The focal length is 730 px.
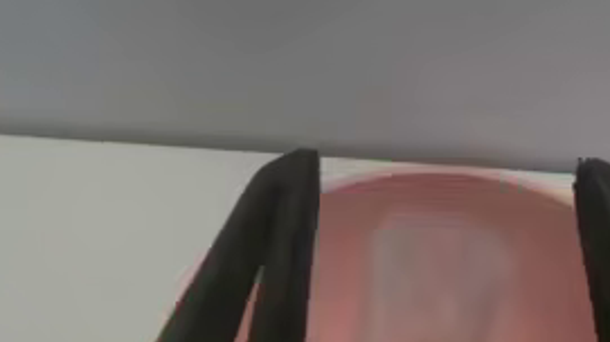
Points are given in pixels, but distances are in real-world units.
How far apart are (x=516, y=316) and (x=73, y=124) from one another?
215mm

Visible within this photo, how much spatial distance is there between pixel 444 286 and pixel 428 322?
13 mm

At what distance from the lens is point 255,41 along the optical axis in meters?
0.288

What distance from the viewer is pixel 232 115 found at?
32.1 cm

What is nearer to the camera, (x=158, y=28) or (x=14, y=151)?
(x=158, y=28)

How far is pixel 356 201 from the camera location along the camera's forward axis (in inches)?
9.00

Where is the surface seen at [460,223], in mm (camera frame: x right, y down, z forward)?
(51, 17, 232)

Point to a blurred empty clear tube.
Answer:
(426, 320)

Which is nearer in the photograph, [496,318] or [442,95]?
[496,318]

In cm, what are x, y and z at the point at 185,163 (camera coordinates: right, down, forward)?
(-5.1, -0.3, 33.1)

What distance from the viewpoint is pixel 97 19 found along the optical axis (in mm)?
291

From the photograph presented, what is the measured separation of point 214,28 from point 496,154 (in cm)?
12.9

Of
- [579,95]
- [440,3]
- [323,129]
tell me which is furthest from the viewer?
[323,129]

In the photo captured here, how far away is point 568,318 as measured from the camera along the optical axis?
8.83 inches

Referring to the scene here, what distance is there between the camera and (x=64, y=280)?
296 millimetres

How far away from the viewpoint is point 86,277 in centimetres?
29.6

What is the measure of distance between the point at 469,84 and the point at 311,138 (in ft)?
0.246

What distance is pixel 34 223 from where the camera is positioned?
31.4cm
